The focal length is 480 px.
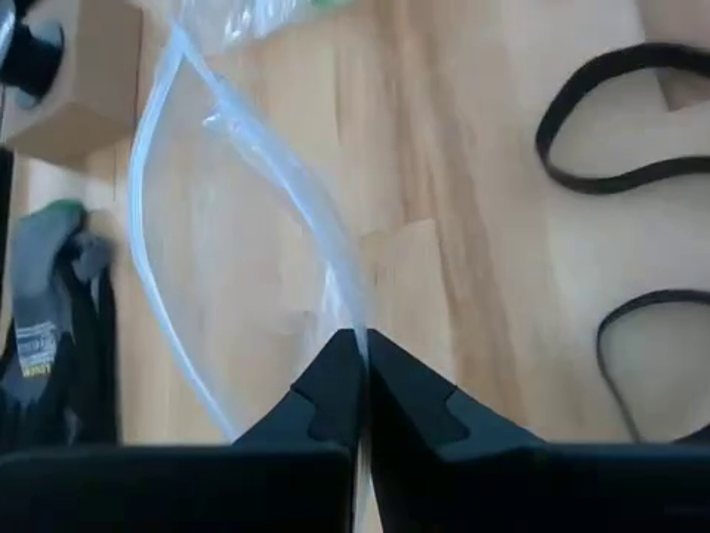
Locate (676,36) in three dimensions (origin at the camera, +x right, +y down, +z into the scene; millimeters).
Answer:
(117, -84, 184)

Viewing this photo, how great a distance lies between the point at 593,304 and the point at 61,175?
0.408 meters

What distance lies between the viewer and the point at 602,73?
0.625 ft

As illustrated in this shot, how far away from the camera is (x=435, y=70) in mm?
231

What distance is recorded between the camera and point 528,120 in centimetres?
20.5

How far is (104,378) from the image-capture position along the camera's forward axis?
0.984 ft

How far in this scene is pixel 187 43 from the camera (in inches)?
12.78

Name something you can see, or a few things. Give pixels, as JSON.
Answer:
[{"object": "clear bag", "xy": [232, 148]}]

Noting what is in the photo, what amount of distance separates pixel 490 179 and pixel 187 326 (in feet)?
0.615

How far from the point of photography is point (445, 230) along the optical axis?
21.4 cm

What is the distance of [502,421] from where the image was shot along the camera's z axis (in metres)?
0.066

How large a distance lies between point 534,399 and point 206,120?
242mm

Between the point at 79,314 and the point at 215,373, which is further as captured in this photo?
the point at 79,314

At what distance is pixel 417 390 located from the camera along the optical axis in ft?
0.244

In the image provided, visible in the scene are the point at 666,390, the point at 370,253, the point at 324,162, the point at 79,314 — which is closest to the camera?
the point at 666,390

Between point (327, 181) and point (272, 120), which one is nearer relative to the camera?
point (327, 181)

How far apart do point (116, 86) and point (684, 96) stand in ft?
1.109

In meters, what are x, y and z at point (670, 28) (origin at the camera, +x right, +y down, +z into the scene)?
(0.116, -0.088, 0.186)
